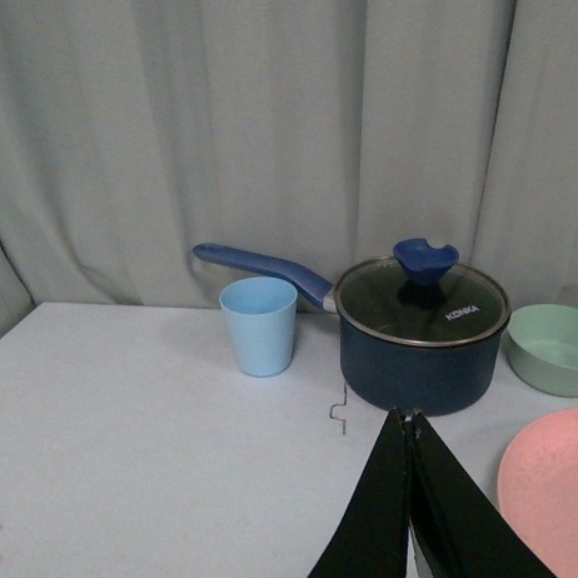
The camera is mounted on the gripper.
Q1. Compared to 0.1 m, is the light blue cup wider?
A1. no

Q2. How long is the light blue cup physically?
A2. ~0.103 m

